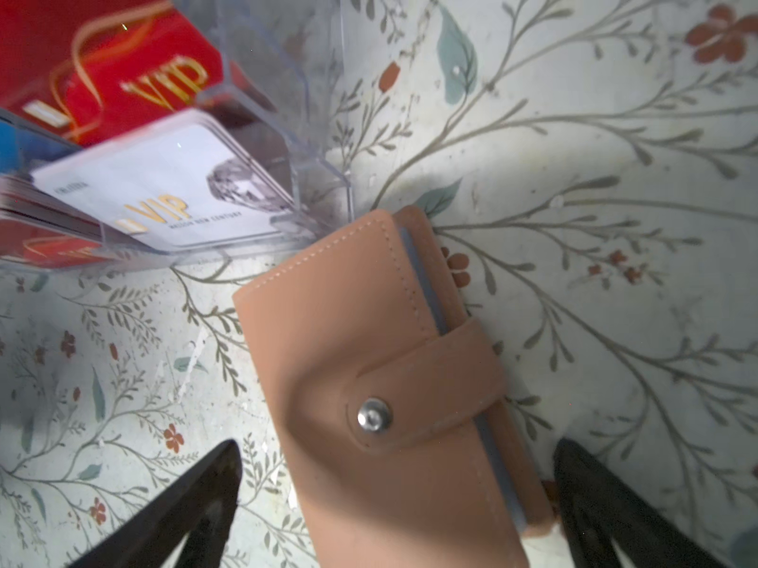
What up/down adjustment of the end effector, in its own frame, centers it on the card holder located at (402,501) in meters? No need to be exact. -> down by 0.01 m
